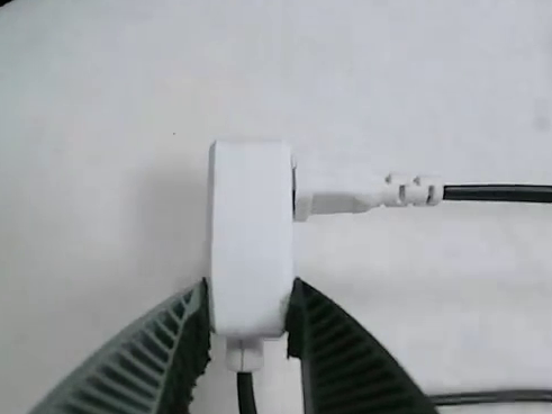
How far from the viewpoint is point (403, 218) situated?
16.2 centimetres

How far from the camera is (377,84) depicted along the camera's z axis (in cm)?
16.5

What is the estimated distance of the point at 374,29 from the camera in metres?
0.167

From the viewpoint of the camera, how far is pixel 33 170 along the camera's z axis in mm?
174

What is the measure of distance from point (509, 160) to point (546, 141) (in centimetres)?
1.2

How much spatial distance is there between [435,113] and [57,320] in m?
0.139

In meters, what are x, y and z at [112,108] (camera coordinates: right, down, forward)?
(-0.057, -0.034, 0.174)

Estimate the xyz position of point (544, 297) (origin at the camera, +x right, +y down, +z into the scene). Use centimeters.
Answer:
(7.7, 2.6, 15.6)

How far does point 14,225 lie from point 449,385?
0.490ft

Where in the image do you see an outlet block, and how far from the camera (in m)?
(251, 206), 0.124 m

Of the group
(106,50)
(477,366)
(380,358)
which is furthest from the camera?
(106,50)

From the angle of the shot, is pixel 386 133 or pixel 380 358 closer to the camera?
pixel 380 358

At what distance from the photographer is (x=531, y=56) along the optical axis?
0.162 m

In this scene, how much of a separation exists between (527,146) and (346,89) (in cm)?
5.6

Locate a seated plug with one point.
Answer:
[352,200]

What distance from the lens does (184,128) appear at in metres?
0.171

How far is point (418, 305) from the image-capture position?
159mm

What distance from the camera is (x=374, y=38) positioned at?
0.167m
